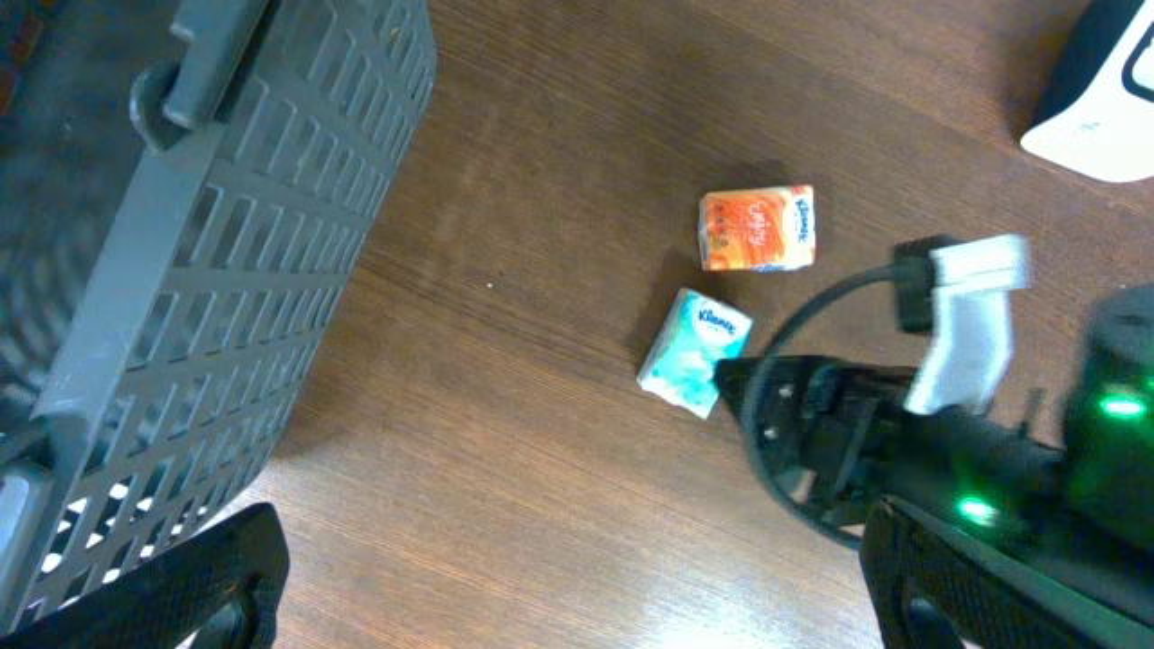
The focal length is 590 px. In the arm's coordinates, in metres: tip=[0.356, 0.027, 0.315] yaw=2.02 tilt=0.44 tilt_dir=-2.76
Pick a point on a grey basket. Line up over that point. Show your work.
Grey basket: pixel (141, 435)
Going straight down, the gripper lands at: (563, 367)
Gap right in the image ≈ -0.158 m
Gap up in the image ≈ -0.009 m
Image right, in the arm's axes = (cos(yaw), sin(yaw)) = (cos(2.02), sin(2.02)) = (-0.434, 0.901)
Image up, in the arm's axes = (-sin(yaw), cos(yaw)) = (-0.901, -0.434)
Move = gap right × image right + gap up × image up = -0.158 × (-0.434, 0.901) + (-0.009) × (-0.901, -0.434) = (0.077, -0.138) m
New position = tip + move = (0.356, 0.027) + (0.077, -0.138) = (0.433, -0.111) m
Length of the move = √(0.077² + (-0.138)²) = 0.158 m
Already lined up (within 0.02 m)? 0.158 ≥ 0.02, so no
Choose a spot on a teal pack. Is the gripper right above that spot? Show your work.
Teal pack: pixel (704, 336)
Going straight down, the gripper lands at: (563, 367)
Gap right in the image ≈ 0.094 m
Gap up in the image ≈ 0.024 m
Image right, in the arm's axes = (cos(yaw), sin(yaw)) = (cos(2.02), sin(2.02)) = (-0.434, 0.901)
Image up, in the arm's axes = (-sin(yaw), cos(yaw)) = (-0.901, -0.434)
Move = gap right × image right + gap up × image up = 0.094 × (-0.434, 0.901) + 0.024 × (-0.901, -0.434) = (-0.062, 0.074) m
New position = tip + move = (0.356, 0.027) + (-0.062, 0.074) = (0.294, 0.101) m
Length of the move = √((-0.062)² + 0.074²) = 0.097 m
Lined up (within 0.02 m)? 0.097 ≥ 0.02, so no
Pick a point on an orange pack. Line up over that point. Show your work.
Orange pack: pixel (760, 237)
Going straight down, the gripper lands at: (563, 367)
Gap right in the image ≈ 0.133 m
Gap up in the image ≈ 0.091 m
Image right, in the arm's axes = (cos(yaw), sin(yaw)) = (cos(2.02), sin(2.02)) = (-0.434, 0.901)
Image up, in the arm's axes = (-sin(yaw), cos(yaw)) = (-0.901, -0.434)
Move = gap right × image right + gap up × image up = 0.133 × (-0.434, 0.901) + 0.091 × (-0.901, -0.434) = (-0.140, 0.080) m
New position = tip + move = (0.356, 0.027) + (-0.140, 0.080) = (0.216, 0.107) m
Length of the move = √((-0.140)² + 0.080²) = 0.161 m
Already lined up (within 0.02 m)? 0.161 ≥ 0.02, so no
